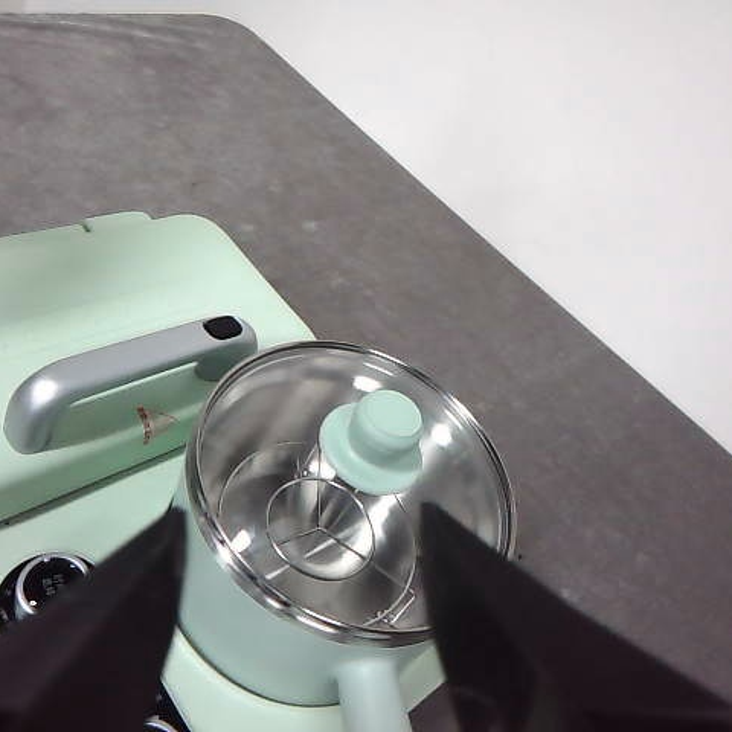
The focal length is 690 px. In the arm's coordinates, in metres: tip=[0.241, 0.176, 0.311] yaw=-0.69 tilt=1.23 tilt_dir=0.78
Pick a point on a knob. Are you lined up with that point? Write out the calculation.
Knob: pixel (369, 436)
Where the gripper would land if it went straight down: below the image
Gap right in the image: about 0.055 m
Gap up in the image: about 0.120 m
Image right, in the arm's axes = (cos(yaw), sin(yaw)) = (cos(-0.69), sin(-0.69)) = (0.771, -0.637)
Image up, in the arm's axes = (-sin(yaw), cos(yaw)) = (0.637, 0.771)
Move = gap right * image right + gap up * image up = 0.055 * (0.771, -0.637) + 0.120 * (0.637, 0.771) = (0.119, 0.057) m
New position = tip + move = (0.241, 0.176) + (0.119, 0.057) = (0.360, 0.233) m
Distance to move = sqrt(0.119^2 + 0.057^2) = 0.132 m
Lined up (within 0.02 m)? 0.132 >= 0.02, so no
